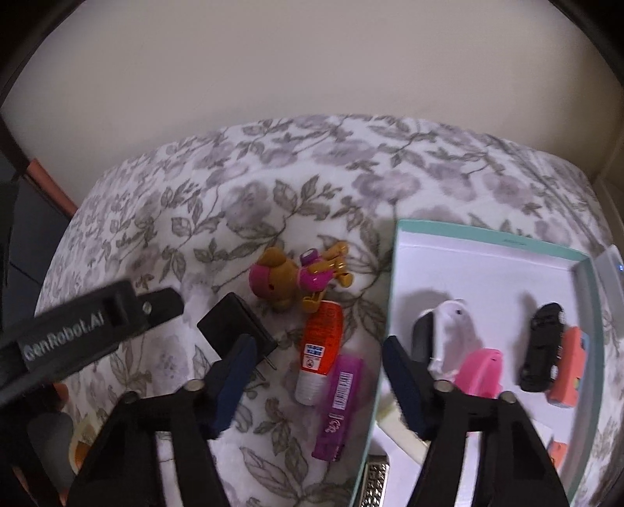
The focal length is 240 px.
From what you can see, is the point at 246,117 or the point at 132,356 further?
the point at 246,117

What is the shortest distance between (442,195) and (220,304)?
23.6cm

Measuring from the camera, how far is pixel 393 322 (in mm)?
173

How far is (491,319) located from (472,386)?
0.084 metres

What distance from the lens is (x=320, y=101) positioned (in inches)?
12.41

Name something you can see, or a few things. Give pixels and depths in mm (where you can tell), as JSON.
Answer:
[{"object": "black plug adapter", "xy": [234, 332]}, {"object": "teal-rimmed white box", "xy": [394, 273]}, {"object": "floral blanket", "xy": [273, 187], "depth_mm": 262}, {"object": "black toy car", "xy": [542, 347]}]

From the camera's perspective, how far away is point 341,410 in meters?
0.145

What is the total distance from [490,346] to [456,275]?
66 millimetres

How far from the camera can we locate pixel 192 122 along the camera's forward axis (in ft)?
1.261

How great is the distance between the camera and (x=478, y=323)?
15.7 centimetres

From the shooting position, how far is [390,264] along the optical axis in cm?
19.7

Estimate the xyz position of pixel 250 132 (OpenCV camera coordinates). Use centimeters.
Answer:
(-11.0, -23.6, 33.8)

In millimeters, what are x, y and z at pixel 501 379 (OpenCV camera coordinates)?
(146, 83, 133)

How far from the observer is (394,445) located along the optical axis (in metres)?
0.133

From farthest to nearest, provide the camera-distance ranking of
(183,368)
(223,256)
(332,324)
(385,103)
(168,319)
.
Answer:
(385,103) > (223,256) > (183,368) > (332,324) > (168,319)

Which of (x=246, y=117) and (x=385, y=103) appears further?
(x=246, y=117)

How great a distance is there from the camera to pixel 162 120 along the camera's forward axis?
383mm

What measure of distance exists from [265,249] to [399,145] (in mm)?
211
